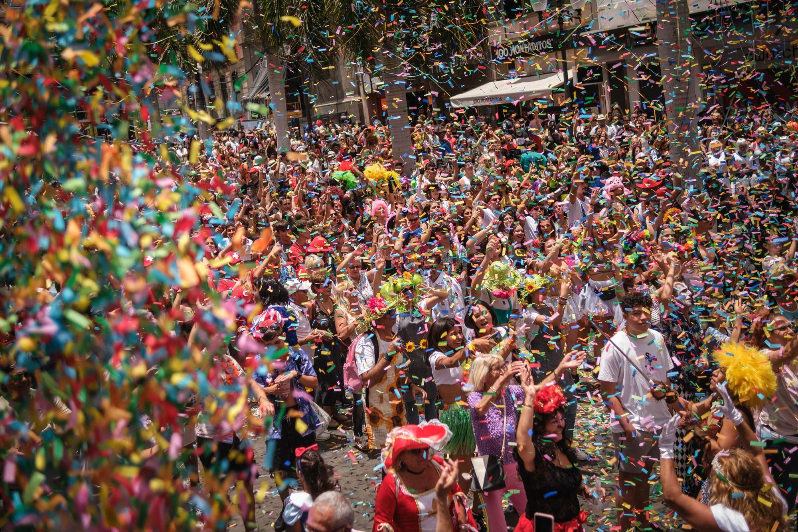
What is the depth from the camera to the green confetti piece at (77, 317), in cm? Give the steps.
Opposite edges: (63, 311), (90, 326)
Real size parallel to the image plane: about 7.7 cm
Size in pixels = sqrt((90 - 63)^2 + (326 - 311)^2) = 31 px
Focal length: about 770 px
Depth = focal length * real size / size in pixels = 770 * 7.7 / 31 = 191.3 cm
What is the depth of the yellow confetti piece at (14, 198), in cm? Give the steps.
Opposite edges: (6, 186), (22, 211)
Real size parallel to the image plane: about 7.8 cm
Size in pixels = sqrt((22 - 6)^2 + (211 - 186)^2) = 30 px
Depth = focal length * real size / size in pixels = 770 * 7.8 / 30 = 200.2 cm
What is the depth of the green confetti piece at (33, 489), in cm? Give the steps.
Opposite edges: (42, 473), (27, 503)
Real size parallel to the image plane: about 8.5 cm
Size in pixels = sqrt((42 - 27)^2 + (503 - 473)^2) = 34 px
Depth = focal length * real size / size in pixels = 770 * 8.5 / 34 = 192.5 cm
